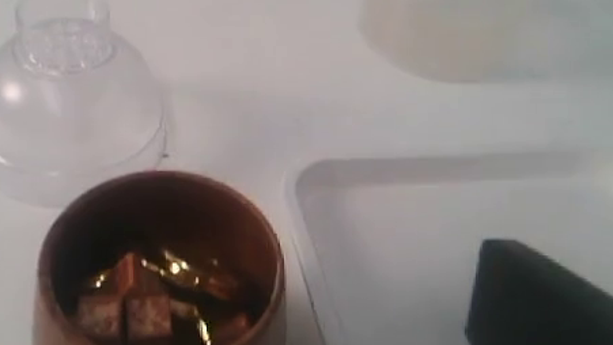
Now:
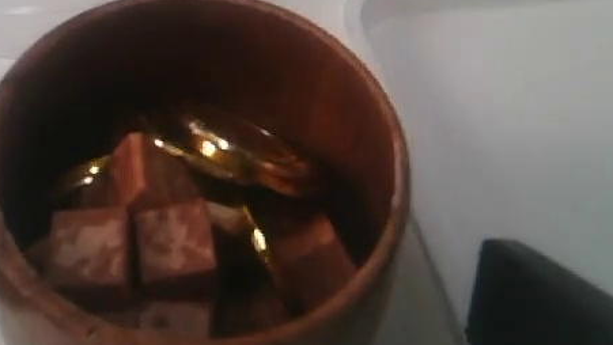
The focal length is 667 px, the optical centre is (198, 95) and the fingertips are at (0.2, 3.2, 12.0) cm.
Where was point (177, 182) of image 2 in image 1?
[153, 284]
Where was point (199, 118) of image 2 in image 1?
[171, 249]
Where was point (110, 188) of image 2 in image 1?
[113, 286]
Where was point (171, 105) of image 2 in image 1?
[155, 241]
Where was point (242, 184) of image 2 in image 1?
[194, 290]
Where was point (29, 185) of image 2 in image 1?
[64, 284]
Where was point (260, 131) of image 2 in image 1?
[212, 261]
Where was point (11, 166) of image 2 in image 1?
[56, 269]
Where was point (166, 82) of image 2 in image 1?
[151, 225]
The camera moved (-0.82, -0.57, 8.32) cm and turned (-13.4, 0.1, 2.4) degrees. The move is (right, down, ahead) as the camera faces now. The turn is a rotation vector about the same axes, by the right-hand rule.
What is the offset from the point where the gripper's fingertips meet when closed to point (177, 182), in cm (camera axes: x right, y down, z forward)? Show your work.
In image 1: (153, 284)
Lens distortion: small
With the camera's turn undone = (153, 284) rotated by (13.4, -0.1, -2.4) degrees = (158, 125)
Shift in y = 125 − 182 = -57 px
Pixels from centre = 125 − 95 = 30 px
Depth = (focal length × move down − pixels from centre × move ahead) ÷ shift = (667 × (-0.57) − 30 × 8.32) ÷ (-57) = (-380.19 − 249.6) ÷ (-57) = -629.79 ÷ (-57) = 11.0 cm
Right of the camera = (x − centre x) × depth ÷ focal length = (177 − 198) × 11.0 ÷ 667 = -0.3 cm
Down from the camera = (y − centre y) × depth ÷ focal length = (182 − 95) × 11.0 ÷ 667 = 1.4 cm
Offset = (right, down, depth) − fingertips = (-0.3, 1.4, 11.0) − (0.2, 3.2, 12.0) = (-0.5, -1.8, -1.0) cm
If I closed now, would that point be between the fingertips? no
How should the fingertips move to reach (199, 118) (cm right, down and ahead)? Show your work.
In image 1: (171, 249)
Lens distortion: small
With the camera's turn undone = (171, 249) rotated by (13.4, -0.1, -2.4) degrees = (174, 91)
Shift in y = 91 − 118 = -27 px
Pixels from centre = 91 − 95 = -4 px
Depth = (focal length × move down − pixels from centre × move ahead) ÷ shift = (667 × (-0.57) − (-4) × 8.32) ÷ (-27) = (-380.19 − (-33.28)) ÷ (-27) = -346.91 ÷ (-27) = 12.8 cm
Right of the camera = (x − centre x) × depth ÷ focal length = (199 − 198) × 12.8 ÷ 667 = 0.0 cm
Down from the camera = (y − centre y) × depth ÷ focal length = (118 − 95) × 12.8 ÷ 667 = 0.4 cm
Offset = (right, down, depth) − fingertips = (0.0, 0.4, 12.8) − (0.2, 3.2, 12.0) = (-0.2, -2.8, 0.8) cm
If I closed now, would that point be between the fingertips? no
